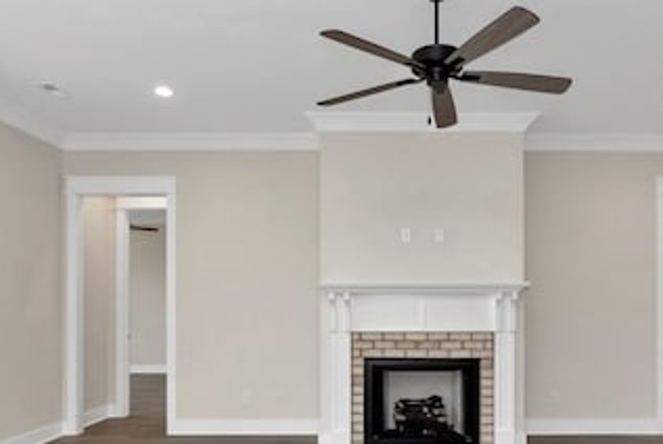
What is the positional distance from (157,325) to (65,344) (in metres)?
5.38

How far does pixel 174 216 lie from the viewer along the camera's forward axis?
5.88 m

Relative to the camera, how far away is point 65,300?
19.4 ft

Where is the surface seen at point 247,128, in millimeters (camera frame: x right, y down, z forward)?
(-708, -791, 5673)

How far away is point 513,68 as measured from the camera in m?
4.00

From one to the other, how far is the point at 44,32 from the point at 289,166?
240 centimetres

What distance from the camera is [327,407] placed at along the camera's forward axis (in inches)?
199

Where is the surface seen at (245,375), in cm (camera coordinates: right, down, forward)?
(-77, 142, 563)

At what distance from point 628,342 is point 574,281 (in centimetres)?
75

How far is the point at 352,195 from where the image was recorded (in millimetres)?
5208

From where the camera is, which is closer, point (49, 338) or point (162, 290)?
point (49, 338)

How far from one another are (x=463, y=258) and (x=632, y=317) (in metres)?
1.80

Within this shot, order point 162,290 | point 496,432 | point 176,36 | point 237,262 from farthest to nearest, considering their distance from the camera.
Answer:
point 162,290
point 237,262
point 496,432
point 176,36

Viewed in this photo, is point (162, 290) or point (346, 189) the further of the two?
point (162, 290)

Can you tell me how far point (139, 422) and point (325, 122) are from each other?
364 cm

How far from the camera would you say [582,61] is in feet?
12.9

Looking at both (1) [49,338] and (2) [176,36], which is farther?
(1) [49,338]

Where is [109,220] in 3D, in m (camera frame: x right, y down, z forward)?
(-2.34, 0.03, 6.93)

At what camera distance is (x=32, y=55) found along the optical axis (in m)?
4.23

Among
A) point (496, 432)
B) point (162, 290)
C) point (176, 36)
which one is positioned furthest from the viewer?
point (162, 290)

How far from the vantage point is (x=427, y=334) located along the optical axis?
507cm

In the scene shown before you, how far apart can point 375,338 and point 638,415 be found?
8.41ft

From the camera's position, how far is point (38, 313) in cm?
554
